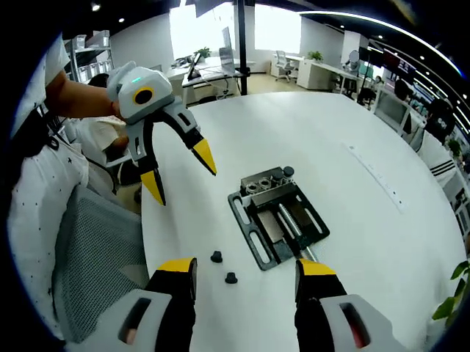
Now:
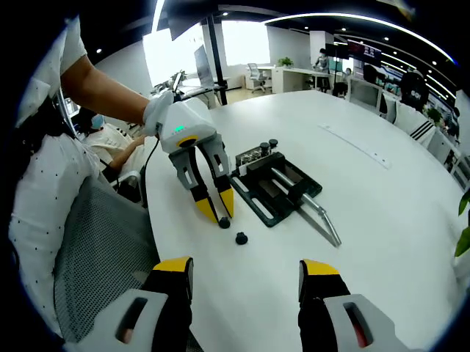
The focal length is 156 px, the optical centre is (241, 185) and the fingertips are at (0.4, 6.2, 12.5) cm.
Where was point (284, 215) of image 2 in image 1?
[281, 260]
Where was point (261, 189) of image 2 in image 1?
[263, 228]
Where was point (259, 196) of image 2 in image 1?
[259, 231]
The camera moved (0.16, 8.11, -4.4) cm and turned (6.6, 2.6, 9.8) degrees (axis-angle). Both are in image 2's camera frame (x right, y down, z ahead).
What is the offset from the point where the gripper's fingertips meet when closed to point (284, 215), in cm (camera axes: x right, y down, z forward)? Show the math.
In image 1: (281, 260)
Lens distortion: too large to triangulate
Depth ≈ 24.0 cm
Right of the camera ≈ 6.9 cm
Down from the camera ≈ 4.8 cm
Offset = (right, down, depth) − fingertips = (6.9, 4.8, 24.0) − (0.4, 6.2, 12.5) = (6.5, -1.4, 11.5) cm
Between the fingers? no
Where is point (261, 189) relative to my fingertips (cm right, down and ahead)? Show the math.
In image 1: (263, 228)
Lens distortion: small
Without the rotation = (263, 228) rotated by (-6.6, -2.6, -9.8) degrees = (265, 244)
Disparity in y = 244 − 189 = 55 px
Pixels from centre = 244 − 185 = 59 px
Depth = (focal length × move down − pixels from centre × move ahead) / disparity = (156 × 8.11 − 59 × (-4.4)) / 55 = (1265.16 − (-259.6)) / 55 = 1524.76 / 55 = 27.7 cm
Right of the camera = (x − centre x) × depth / focal length = (261 − 241) × 27.7 / 156 = 3.6 cm
Down from the camera = (y − centre y) × depth / focal length = (189 − 185) × 27.7 / 156 = 0.7 cm
Offset = (right, down, depth) − fingertips = (3.6, 0.7, 27.7) − (0.4, 6.2, 12.5) = (3.2, -5.5, 15.2) cm
Between the fingers? no
